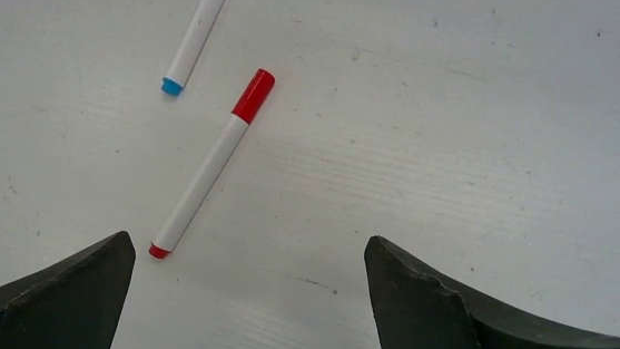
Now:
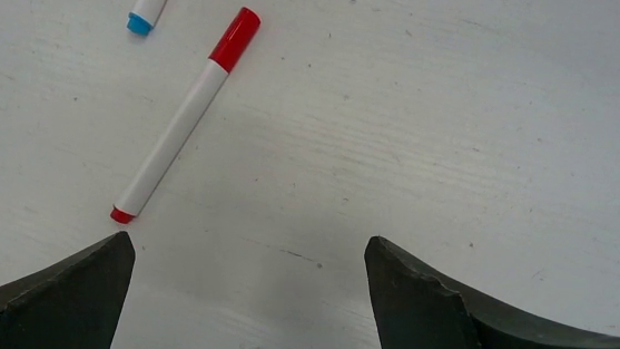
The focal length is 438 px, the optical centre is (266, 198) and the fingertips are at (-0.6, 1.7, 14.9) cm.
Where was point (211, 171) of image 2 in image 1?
[236, 210]
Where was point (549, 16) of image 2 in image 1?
[528, 64]
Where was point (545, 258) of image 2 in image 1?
[542, 279]
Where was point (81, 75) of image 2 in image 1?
[123, 131]
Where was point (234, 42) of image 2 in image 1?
[253, 98]
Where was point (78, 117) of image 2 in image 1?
[120, 167]
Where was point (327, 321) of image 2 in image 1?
[344, 343]
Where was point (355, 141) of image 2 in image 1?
[362, 179]
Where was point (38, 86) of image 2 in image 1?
[85, 141]
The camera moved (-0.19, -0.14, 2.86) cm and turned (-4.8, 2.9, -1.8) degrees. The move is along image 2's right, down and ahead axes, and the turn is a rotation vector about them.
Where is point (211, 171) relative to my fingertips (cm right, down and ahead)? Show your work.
In image 1: (236, 210)
Lens distortion: small
With the camera's turn undone = (236, 210) rotated by (4.8, -2.9, 1.8) degrees = (214, 172)
Shift in x = 214 - 211 = 3 px, too small to triangulate
Depth ≈ 22.1 cm
Right of the camera = (x - centre x) * depth / focal length = (211 - 266) * 22.1 / 438 = -2.8 cm
Down from the camera = (y - centre y) * depth / focal length = (171 - 198) * 22.1 / 438 = -1.4 cm
Offset = (right, down, depth) - fingertips = (-2.8, -1.4, 22.1) - (-0.6, 1.7, 14.9) = (-2.2, -3.1, 7.2) cm
Between the fingers? no
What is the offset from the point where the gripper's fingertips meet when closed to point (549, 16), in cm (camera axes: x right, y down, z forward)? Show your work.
In image 1: (528, 64)
Lens distortion: small
With the camera's turn undone = (528, 64) rotated by (4.8, -2.9, 1.8) degrees = (510, 35)
Shift in x = 510 - 549 = -39 px
Pixels from centre = 510 - 266 = 244 px
Depth = (focal length * move right - pixels from centre * move ahead) / shift = (438 * (-0.19) - 244 * 2.86) / (-39) = (-83.22 - 697.84) / (-39) = -781.06 / (-39) = 20.0 cm
Right of the camera ≈ 13.1 cm
Down from the camera ≈ -8.5 cm
Offset = (right, down, depth) - fingertips = (13.1, -8.5, 20.0) - (-0.6, 1.7, 14.9) = (13.7, -10.2, 5.1) cm
Between the fingers? no
